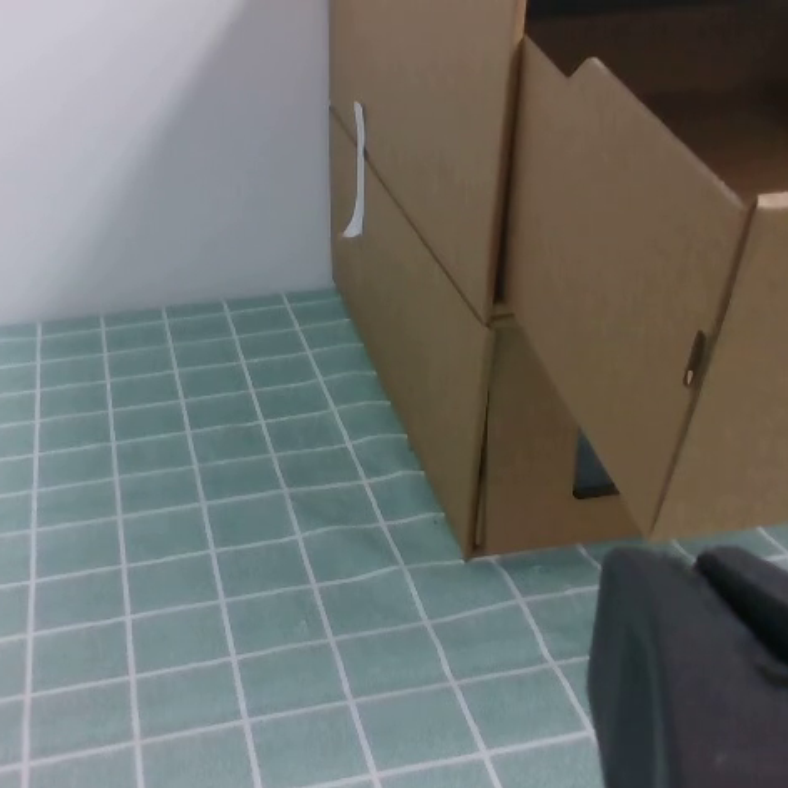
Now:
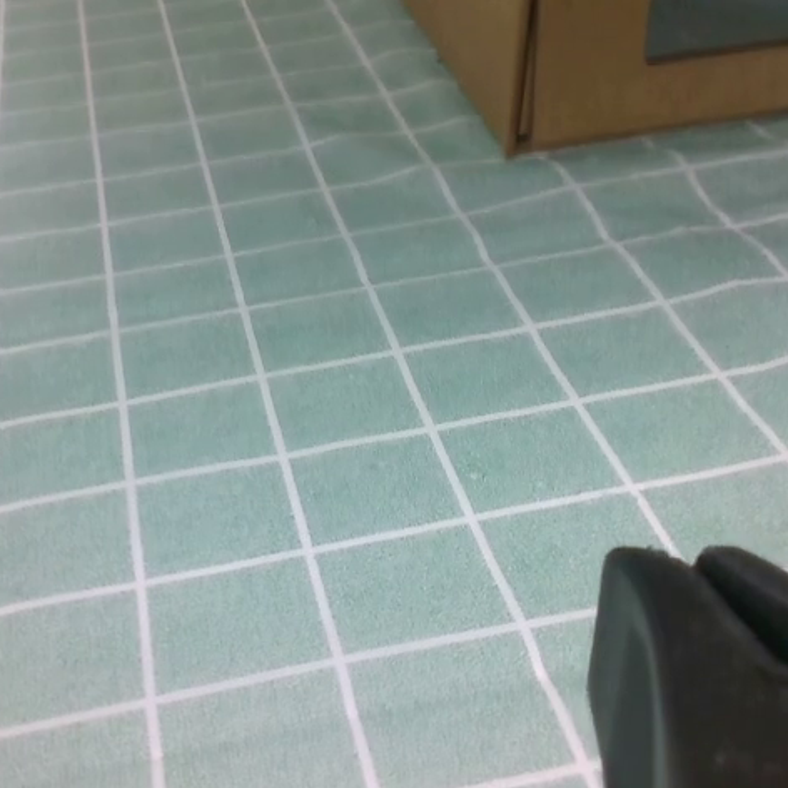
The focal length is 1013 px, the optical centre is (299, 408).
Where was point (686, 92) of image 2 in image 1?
[610, 517]
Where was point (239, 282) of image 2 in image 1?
[242, 691]
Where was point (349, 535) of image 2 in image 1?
out of view
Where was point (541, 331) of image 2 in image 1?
[493, 758]
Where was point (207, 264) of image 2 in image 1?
[215, 667]
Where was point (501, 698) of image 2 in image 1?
out of view
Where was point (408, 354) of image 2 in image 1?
[383, 778]
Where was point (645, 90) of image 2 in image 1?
[576, 516]
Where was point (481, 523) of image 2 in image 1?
out of view
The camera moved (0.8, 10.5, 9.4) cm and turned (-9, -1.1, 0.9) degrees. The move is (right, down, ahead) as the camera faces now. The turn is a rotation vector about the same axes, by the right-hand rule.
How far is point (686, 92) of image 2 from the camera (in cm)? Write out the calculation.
Same point in image 1: (610, 517)
Lens distortion: small
With the camera's turn undone = (610, 517) rotated by (9, 1.1, -0.9) degrees = (631, 353)
Disparity in y = 353 − 92 = 261 px
Pixels from centre = 353 − 408 = -55 px
Depth = (focal length × move down − pixels from centre × move ahead) ÷ disparity = (1013 × 10.5 − (-55) × 9.4) ÷ 261 = (10636.5 − (-517)) ÷ 261 = 11153.5 ÷ 261 = 42.7 cm
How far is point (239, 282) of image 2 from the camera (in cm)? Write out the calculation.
Same point in image 1: (242, 691)
Lens distortion: small
With the camera's turn undone = (242, 691) rotated by (9, 1.1, -0.9) degrees = (266, 526)
Disparity in y = 526 − 282 = 244 px
Pixels from centre = 526 − 408 = 118 px
Depth = (focal length × move down − pixels from centre × move ahead) ÷ disparity = (1013 × 10.5 − 118 × 9.4) ÷ 244 = (10636.5 − 1109.2) ÷ 244 = 9527.3 ÷ 244 = 39.0 cm
